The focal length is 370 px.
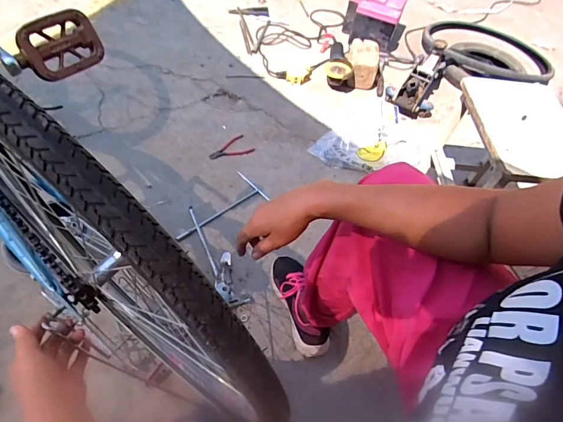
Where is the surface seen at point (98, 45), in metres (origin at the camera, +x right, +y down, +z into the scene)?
(-0.245, -0.221, 0.484)

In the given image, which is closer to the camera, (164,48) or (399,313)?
(399,313)

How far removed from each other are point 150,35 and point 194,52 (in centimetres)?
24.0

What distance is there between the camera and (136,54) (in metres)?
1.455

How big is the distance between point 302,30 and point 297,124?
624 mm

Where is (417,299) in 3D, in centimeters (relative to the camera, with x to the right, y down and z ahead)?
(17.6, 11.6, 48.2)

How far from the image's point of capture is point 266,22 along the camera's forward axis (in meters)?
1.672

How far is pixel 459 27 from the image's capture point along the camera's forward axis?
71.61 inches

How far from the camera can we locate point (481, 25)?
1927 millimetres

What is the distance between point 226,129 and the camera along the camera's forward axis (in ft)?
4.093

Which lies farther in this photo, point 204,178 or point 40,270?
point 204,178

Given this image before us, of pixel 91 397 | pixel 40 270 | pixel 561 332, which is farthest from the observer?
pixel 91 397

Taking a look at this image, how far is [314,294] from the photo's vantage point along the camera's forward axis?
2.361 ft

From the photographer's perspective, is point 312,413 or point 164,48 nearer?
point 312,413

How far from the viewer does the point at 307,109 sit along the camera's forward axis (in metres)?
1.429

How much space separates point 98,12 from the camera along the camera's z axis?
1578mm

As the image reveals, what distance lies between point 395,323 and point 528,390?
0.295 m

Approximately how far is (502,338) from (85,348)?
1.492 ft

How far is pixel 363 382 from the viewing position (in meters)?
0.808

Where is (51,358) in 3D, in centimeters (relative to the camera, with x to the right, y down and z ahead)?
(-25.5, 16.3, 39.6)

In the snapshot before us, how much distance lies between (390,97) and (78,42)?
43.92 inches

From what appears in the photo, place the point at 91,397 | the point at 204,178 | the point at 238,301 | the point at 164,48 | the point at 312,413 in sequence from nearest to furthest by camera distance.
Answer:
the point at 91,397 < the point at 312,413 < the point at 238,301 < the point at 204,178 < the point at 164,48

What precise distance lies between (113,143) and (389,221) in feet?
3.284
